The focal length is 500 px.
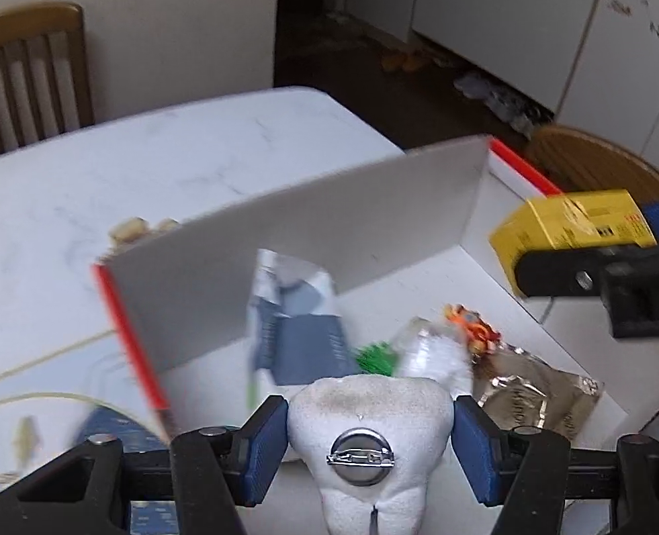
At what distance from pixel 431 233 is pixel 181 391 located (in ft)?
0.71

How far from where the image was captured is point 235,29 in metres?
1.21

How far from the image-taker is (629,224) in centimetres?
18.5

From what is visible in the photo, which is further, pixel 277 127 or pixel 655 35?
pixel 655 35

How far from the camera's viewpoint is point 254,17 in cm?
120.9

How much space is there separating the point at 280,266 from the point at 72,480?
0.20 meters

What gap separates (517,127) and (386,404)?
2.21m

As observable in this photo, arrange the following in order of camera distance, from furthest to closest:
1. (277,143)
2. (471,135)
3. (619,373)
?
(471,135) → (277,143) → (619,373)

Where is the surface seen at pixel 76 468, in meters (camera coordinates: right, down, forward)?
(-0.050, 0.038, 0.084)

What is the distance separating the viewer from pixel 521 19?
1.84 metres

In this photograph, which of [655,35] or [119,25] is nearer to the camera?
[119,25]

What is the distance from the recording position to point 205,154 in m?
0.49

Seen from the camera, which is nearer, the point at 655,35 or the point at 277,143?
the point at 277,143

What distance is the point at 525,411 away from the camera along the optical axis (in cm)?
27.0

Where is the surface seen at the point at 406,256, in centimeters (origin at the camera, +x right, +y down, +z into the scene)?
(5.9, -0.9, 38.6)

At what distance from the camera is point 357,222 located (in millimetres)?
329

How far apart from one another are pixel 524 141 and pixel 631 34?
28.30 inches

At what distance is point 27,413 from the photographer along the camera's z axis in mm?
280

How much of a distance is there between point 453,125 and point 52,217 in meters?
1.98

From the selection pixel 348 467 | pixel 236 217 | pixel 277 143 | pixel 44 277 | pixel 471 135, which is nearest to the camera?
pixel 348 467

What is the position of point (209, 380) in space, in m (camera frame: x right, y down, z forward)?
(-0.078, 0.071, 0.311)

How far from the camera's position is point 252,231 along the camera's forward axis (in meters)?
0.28

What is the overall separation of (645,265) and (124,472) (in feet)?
0.41
